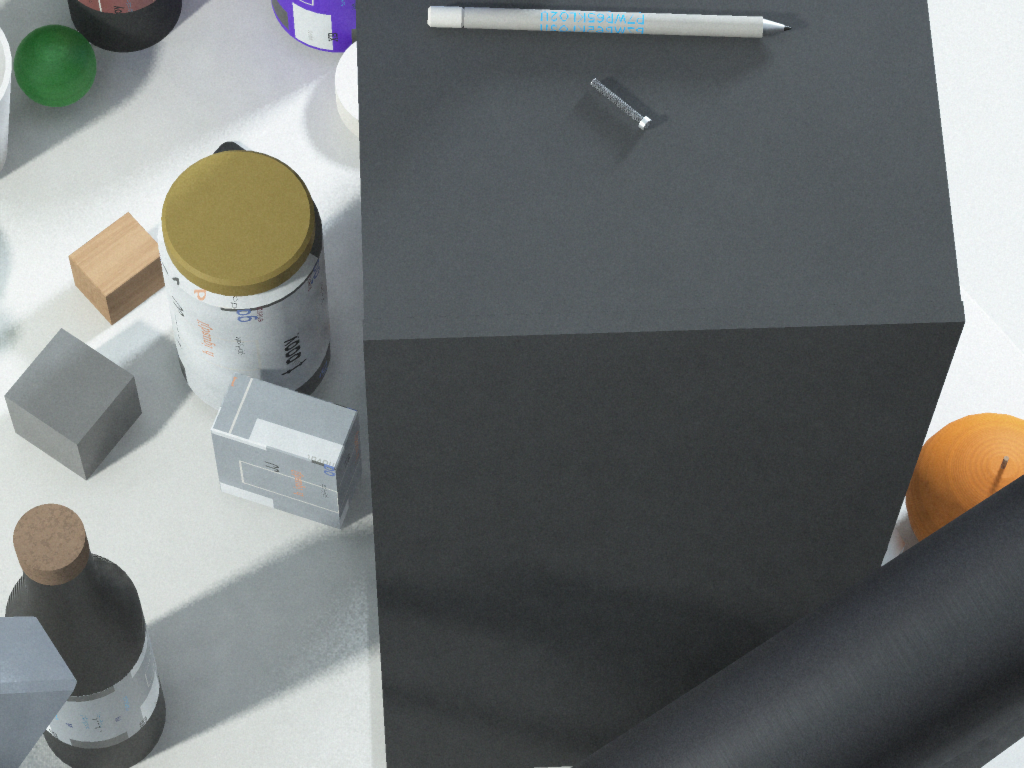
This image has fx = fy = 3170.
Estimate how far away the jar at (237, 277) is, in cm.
148.6
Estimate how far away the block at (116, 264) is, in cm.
166.4
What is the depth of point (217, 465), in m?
1.545
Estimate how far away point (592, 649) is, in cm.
137.0
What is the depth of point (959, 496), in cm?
150.7
